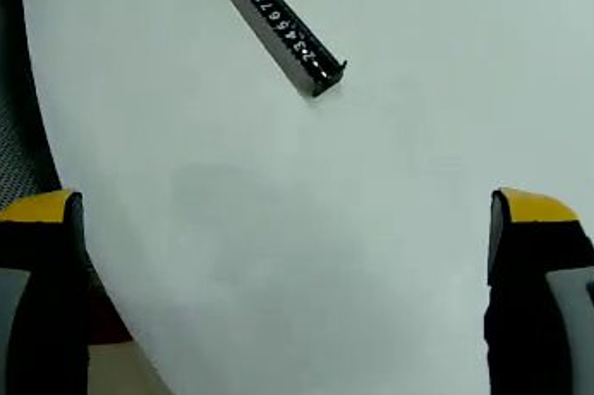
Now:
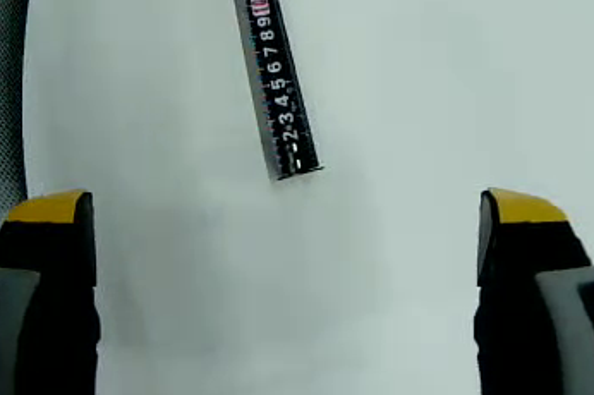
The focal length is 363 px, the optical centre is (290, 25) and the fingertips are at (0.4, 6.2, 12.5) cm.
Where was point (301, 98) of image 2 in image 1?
[305, 27]
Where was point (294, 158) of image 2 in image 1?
[319, 71]
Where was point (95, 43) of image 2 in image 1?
[107, 51]
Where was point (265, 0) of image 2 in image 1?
out of view
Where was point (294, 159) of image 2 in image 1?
[320, 71]
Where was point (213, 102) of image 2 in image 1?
[233, 61]
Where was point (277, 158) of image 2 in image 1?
[306, 76]
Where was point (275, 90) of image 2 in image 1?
[282, 29]
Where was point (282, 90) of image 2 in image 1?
[288, 28]
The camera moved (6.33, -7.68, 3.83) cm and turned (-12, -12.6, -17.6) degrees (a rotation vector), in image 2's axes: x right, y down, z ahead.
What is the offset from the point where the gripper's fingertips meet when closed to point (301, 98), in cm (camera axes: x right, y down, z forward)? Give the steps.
In image 1: (305, 27)
Lens distortion: small
With the camera's turn undone = (305, 27) rotated by (12, 12.6, 17.6) degrees = (398, -33)
Disparity in y = -33 − 98 = -131 px
Pixels from centre = -33 − 25 = -58 px
Depth = (focal length × move down − pixels from centre × move ahead) / disparity = (363 × (-7.68) − (-58) × 3.83) / (-131) = (-2787.84 − (-222.14)) / (-131) = -2565.7 / (-131) = 19.6 cm
Right of the camera = (x − centre x) × depth / focal length = (301 − 290) × 19.6 / 363 = 0.6 cm
Down from the camera = (y − centre y) × depth / focal length = (98 − 25) × 19.6 / 363 = 3.9 cm
Offset = (right, down, depth) − fingertips = (0.6, 3.9, 19.6) − (0.4, 6.2, 12.5) = (0.2, -2.3, 7.1) cm
Would the fingertips close on that exact spot? no
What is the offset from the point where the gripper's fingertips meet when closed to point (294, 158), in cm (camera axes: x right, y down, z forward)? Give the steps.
In image 1: (319, 71)
Lens distortion: small
With the camera's turn undone = (319, 71) rotated by (12, 12.6, 17.6) degrees = (396, 15)
Disparity in y = 15 − 158 = -143 px
Pixels from centre = 15 − 25 = -10 px
Depth = (focal length × move down − pixels from centre × move ahead) / disparity = (363 × (-7.68) − (-10) × 3.83) / (-143) = (-2787.84 − (-38.3)) / (-143) = -2749.54 / (-143) = 19.2 cm
Right of the camera ≈ 0.2 cm
Down from the camera ≈ 7.4 cm
Offset = (right, down, depth) − fingertips = (0.2, 7.4, 19.2) − (0.4, 6.2, 12.5) = (-0.2, 1.2, 6.7) cm
Would the fingertips close on that exact spot? no
